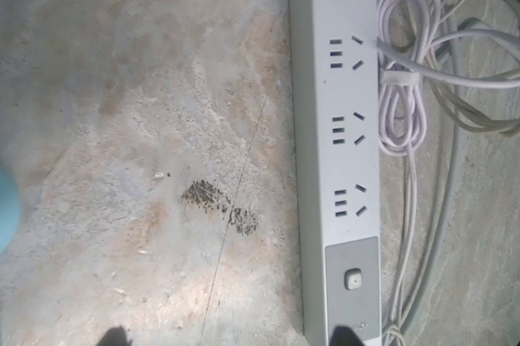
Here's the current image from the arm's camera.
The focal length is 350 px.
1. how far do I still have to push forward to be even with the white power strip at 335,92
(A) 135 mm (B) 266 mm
A
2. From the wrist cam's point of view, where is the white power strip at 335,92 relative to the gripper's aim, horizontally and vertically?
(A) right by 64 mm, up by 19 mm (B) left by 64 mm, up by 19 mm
A
